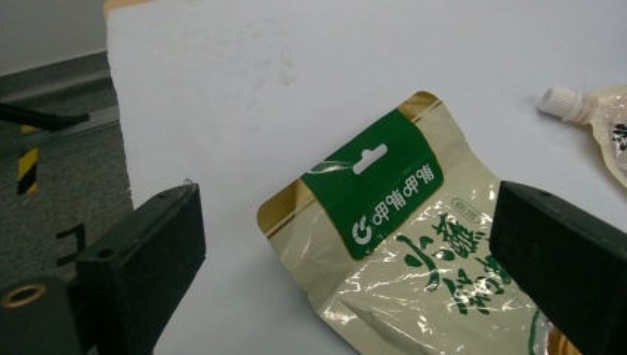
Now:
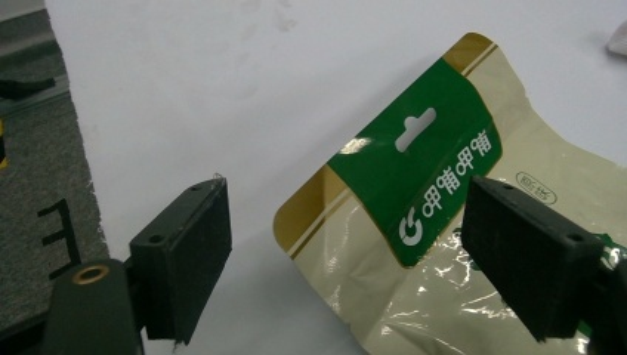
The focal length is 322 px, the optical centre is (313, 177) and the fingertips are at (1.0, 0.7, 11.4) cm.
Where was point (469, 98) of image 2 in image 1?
[416, 139]
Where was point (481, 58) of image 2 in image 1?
[428, 110]
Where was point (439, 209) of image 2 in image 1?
[387, 220]
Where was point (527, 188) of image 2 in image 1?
[459, 210]
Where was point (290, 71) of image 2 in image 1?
[287, 115]
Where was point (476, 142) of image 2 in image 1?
[421, 172]
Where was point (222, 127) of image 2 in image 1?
[231, 154]
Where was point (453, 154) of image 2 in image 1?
[401, 180]
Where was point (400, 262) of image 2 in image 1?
[351, 255]
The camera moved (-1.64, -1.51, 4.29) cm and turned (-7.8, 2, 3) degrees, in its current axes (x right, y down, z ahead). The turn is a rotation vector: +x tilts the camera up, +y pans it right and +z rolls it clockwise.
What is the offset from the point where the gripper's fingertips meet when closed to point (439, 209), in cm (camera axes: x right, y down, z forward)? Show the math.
In image 1: (387, 220)
Lens distortion: small
Without the rotation = (387, 220) rotated by (7.8, -2, -3) degrees = (376, 172)
Disparity in x = 376 - 439 = -63 px
Pixels from centre = 376 - 313 = 63 px
Depth = (focal length * move right - pixels from centre * move ahead) / disparity = (322 * (-1.64) - 63 * 4.29) / (-63) = (-528.08 - 270.27) / (-63) = -798.35 / (-63) = 12.7 cm
Right of the camera = (x - centre x) * depth / focal length = (439 - 313) * 12.7 / 322 = 5.0 cm
Down from the camera = (y - centre y) * depth / focal length = (209 - 177) * 12.7 / 322 = 1.3 cm
From the fingertips = (right, down, depth) - fingertips = (5.0, 1.3, 12.7) - (1.0, 0.7, 11.4) = (4.0, 0.6, 1.3) cm
Is that point where the fingertips would close? maybe
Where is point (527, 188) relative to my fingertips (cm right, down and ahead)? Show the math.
In image 1: (459, 210)
Lens distortion: small
Without the rotation = (459, 210) rotated by (7.8, -2, -3) degrees = (446, 159)
Disparity in x = 446 - 527 = -81 px
Pixels from centre = 446 - 313 = 133 px
Depth = (focal length * move right - pixels from centre * move ahead) / disparity = (322 * (-1.64) - 133 * 4.29) / (-81) = (-528.08 - 570.57) / (-81) = -1098.65 / (-81) = 13.6 cm
Right of the camera = (x - centre x) * depth / focal length = (527 - 313) * 13.6 / 322 = 9.0 cm
Down from the camera = (y - centre y) * depth / focal length = (188 - 177) * 13.6 / 322 = 0.5 cm
From the fingertips = (right, down, depth) - fingertips = (9.0, 0.5, 13.6) - (1.0, 0.7, 11.4) = (8.0, -0.2, 2.2) cm
Is that point where the fingertips would close? no
